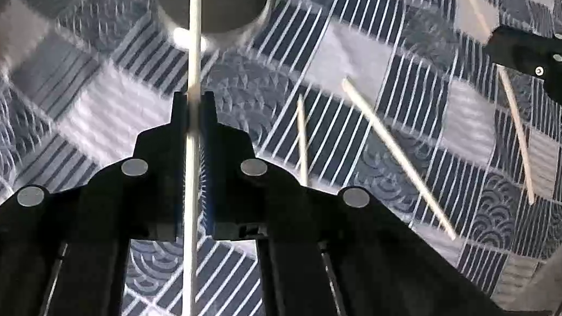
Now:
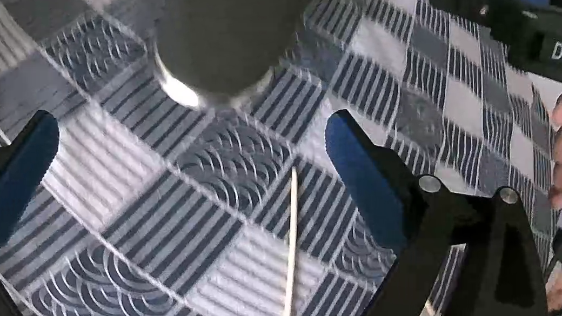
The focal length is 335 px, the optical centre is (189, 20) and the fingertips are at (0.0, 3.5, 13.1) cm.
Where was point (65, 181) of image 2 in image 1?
[94, 139]
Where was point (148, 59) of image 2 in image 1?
[152, 14]
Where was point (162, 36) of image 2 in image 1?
out of view
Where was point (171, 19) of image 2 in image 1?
out of view
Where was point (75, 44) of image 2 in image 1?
[85, 14]
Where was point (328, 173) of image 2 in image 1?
[336, 98]
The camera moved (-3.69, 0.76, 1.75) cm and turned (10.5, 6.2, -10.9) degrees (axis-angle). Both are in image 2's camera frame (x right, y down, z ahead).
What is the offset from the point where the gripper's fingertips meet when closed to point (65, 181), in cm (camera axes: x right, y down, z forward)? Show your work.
In image 1: (94, 139)
Lens distortion: too large to triangulate
Depth ≈ 20.5 cm
Right of the camera ≈ -8.8 cm
Down from the camera ≈ 11.4 cm
Offset = (right, down, depth) - fingertips = (-8.8, 11.4, 20.5) - (0.0, 3.5, 13.1) = (-8.8, 7.9, 7.4) cm
Between the fingers? no
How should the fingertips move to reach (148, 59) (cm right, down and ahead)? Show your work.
In image 1: (152, 14)
Lens distortion: small
With the camera's turn undone = (152, 14) rotated by (-10.5, -6.2, 10.9) degrees = (110, 65)
Disparity in x = 110 - 148 = -38 px
Pixels from centre = 110 - 189 = -79 px
Depth = (focal length × move right - pixels from centre × move ahead) / disparity = (335 × (-3.69) - (-79) × 1.75) / (-38) = (-1236.15 - (-138.25)) / (-38) = -1097.9 / (-38) = 28.9 cm
Right of the camera = (x - centre x) × depth / focal length = (148 - 189) × 28.9 / 335 = -3.5 cm
Down from the camera = (y - centre y) × depth / focal length = (59 - 20) × 28.9 / 335 = 3.4 cm
Offset = (right, down, depth) - fingertips = (-3.5, 3.4, 28.9) - (0.0, 3.5, 13.1) = (-3.5, -0.1, 15.8) cm
Between the fingers? no
